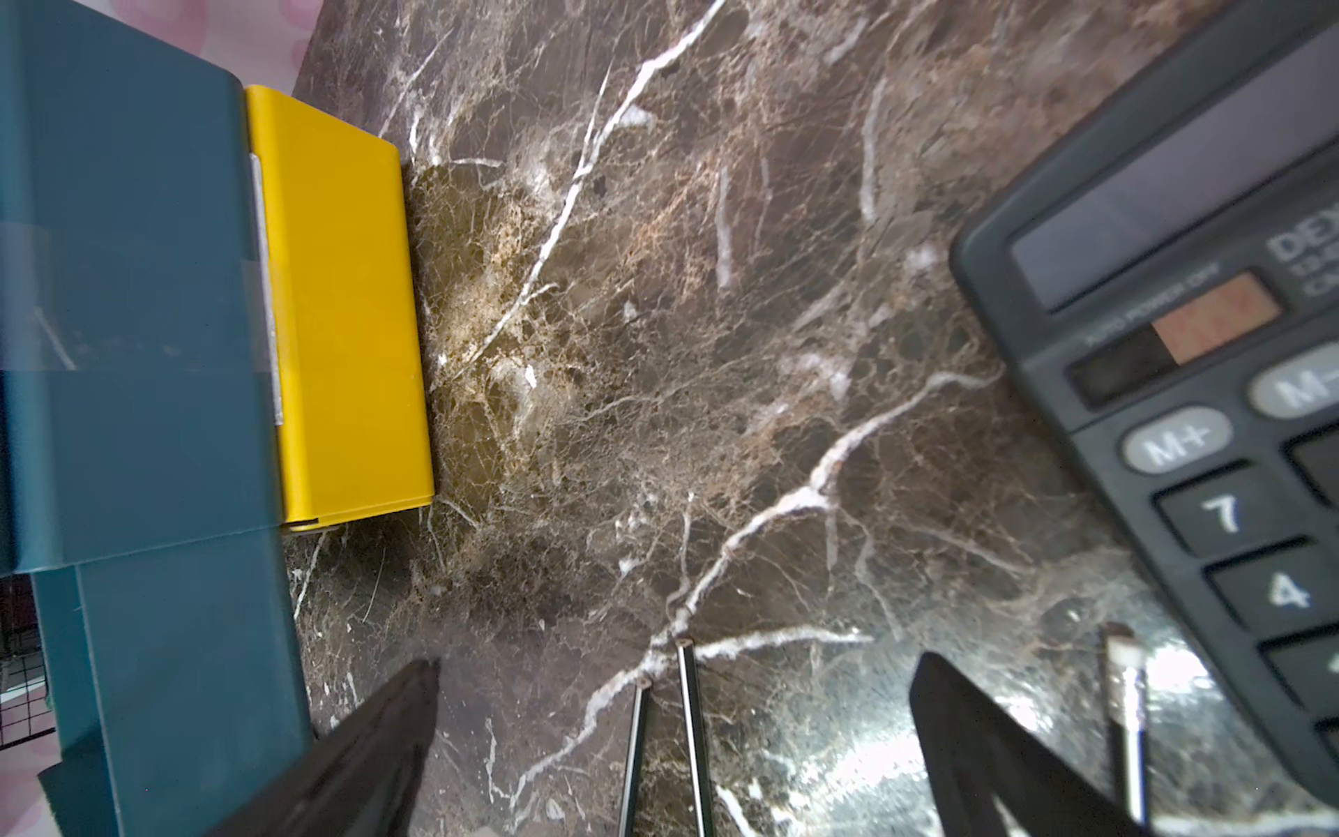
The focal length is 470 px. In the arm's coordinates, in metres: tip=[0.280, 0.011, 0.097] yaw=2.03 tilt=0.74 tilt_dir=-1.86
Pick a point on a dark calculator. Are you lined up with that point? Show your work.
Dark calculator: at (1195, 327)
Going straight down, the gripper lands at: (802, 574)
Gap right in the image ≈ 0.090 m
Gap up in the image ≈ 0.070 m
Image right, in the arm's axes = (cos(yaw), sin(yaw)) = (cos(2.03), sin(2.03)) = (-0.443, 0.896)
Image up, in the arm's axes = (-sin(yaw), cos(yaw)) = (-0.896, -0.443)
Move = gap right * image right + gap up * image up = 0.090 * (-0.443, 0.896) + 0.070 * (-0.896, -0.443) = (-0.103, 0.050) m
New position = tip + move = (0.280, 0.011) + (-0.103, 0.050) = (0.177, 0.061) m
Distance to move = sqrt((-0.103)^2 + 0.050^2) = 0.114 m
Lined up (within 0.02 m)? 0.114 >= 0.02, so no
